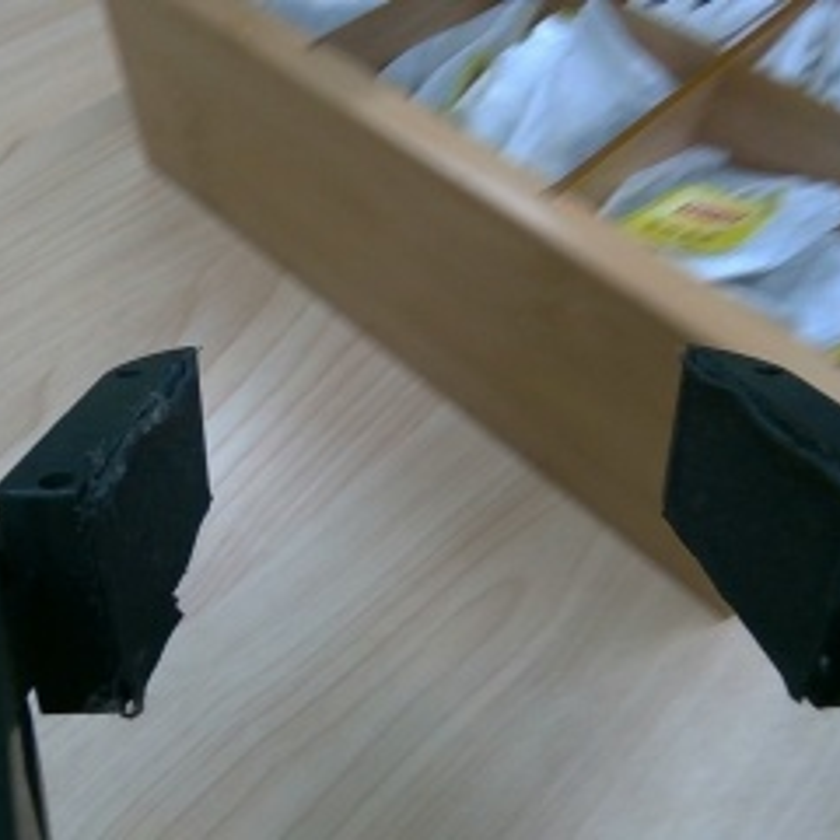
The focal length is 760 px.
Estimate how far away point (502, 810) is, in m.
0.158
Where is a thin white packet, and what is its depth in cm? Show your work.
Location: (729, 218)
Endpoints: (616, 189), (815, 244)
Span in pixels = √((815 - 616)² + (244 - 189)²) = 206 px
Actual span ≈ 4.4 cm
Depth = focal length · actual span / span in pixels = 760 · 4.4 / 206 = 16.2 cm
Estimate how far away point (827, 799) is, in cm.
16.1
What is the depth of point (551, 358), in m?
0.166
